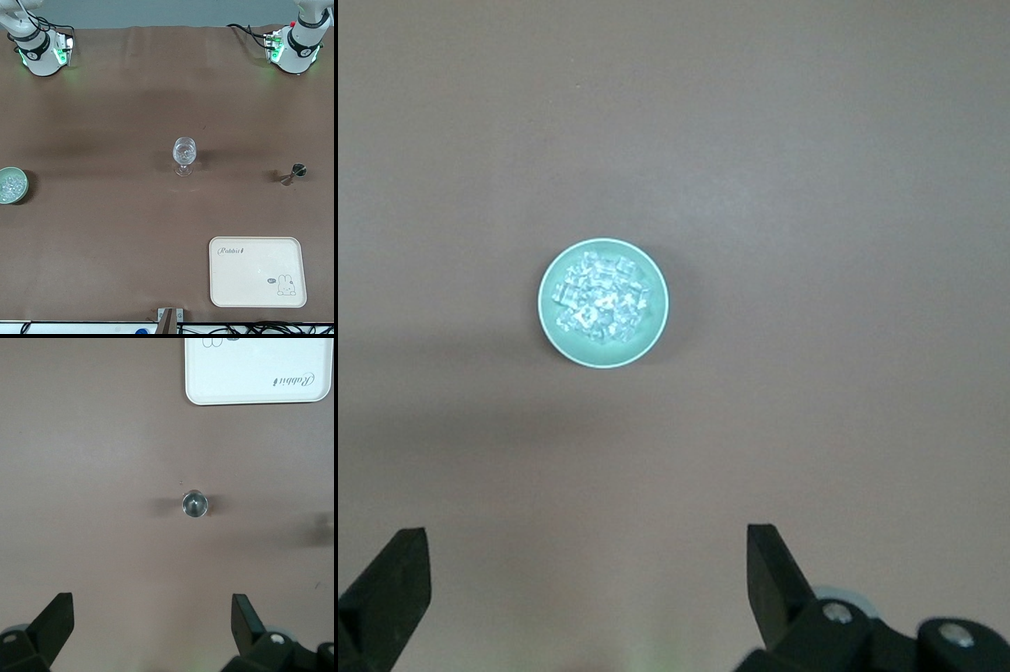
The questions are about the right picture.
For this frame, decide whether the end effector is aligned with the bowl located at (x=657, y=330) to within 4 cm.
(A) Yes
(B) No
B
What advance is still needed to bring the fingertips level with the bowl located at (x=657, y=330)?
(A) 128 cm
(B) 42 cm
(C) 88 cm
(D) 60 cm
B
